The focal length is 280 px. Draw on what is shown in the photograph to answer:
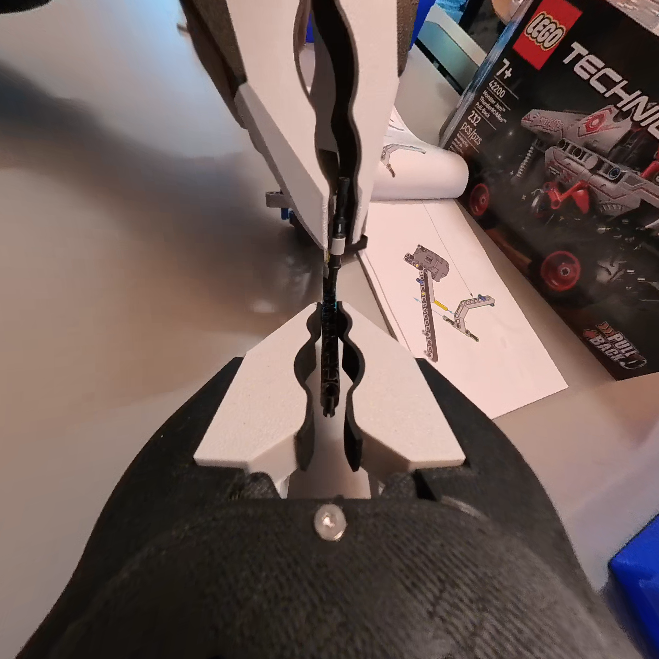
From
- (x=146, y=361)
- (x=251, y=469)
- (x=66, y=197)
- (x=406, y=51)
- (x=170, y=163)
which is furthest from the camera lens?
(x=170, y=163)

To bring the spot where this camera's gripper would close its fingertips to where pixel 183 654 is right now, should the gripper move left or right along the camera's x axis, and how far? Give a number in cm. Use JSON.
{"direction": "left", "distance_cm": 1.9}

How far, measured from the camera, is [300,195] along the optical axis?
11.4cm

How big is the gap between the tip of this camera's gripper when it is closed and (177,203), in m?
0.139

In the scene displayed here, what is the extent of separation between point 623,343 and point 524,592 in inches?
10.62

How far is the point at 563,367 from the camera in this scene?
223 mm

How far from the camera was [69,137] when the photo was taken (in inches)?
7.78

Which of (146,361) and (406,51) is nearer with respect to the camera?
(406,51)

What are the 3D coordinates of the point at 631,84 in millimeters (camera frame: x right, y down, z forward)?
(184, -149, 169)

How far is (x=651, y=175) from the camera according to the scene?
0.573 ft

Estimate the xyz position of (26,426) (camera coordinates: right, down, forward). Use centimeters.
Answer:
(-13.6, 4.4, 12.4)

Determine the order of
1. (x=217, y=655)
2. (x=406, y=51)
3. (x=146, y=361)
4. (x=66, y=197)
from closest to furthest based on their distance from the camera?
(x=217, y=655) → (x=406, y=51) → (x=146, y=361) → (x=66, y=197)

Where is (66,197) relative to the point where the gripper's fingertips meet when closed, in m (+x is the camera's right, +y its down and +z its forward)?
(-0.168, -0.070, 0.024)

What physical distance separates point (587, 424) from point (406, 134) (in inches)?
12.83

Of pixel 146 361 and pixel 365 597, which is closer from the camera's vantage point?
pixel 365 597

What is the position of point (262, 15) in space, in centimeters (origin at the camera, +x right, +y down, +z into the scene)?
(-2.1, -9.7, 8.5)

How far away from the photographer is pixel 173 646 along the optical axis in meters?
0.037

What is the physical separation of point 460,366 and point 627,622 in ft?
0.524

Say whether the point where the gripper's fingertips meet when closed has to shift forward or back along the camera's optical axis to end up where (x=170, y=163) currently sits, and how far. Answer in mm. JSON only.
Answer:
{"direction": "forward", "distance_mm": 58}

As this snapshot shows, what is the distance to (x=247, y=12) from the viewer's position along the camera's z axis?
0.274 feet

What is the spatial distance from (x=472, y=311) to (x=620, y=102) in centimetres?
15.4

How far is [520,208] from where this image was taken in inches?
9.51

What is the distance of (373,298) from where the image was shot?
0.206 meters

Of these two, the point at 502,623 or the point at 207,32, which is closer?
the point at 502,623

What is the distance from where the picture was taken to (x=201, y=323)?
0.165 m

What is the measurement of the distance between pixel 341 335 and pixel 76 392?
0.432 ft

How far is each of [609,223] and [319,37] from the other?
0.741 feet
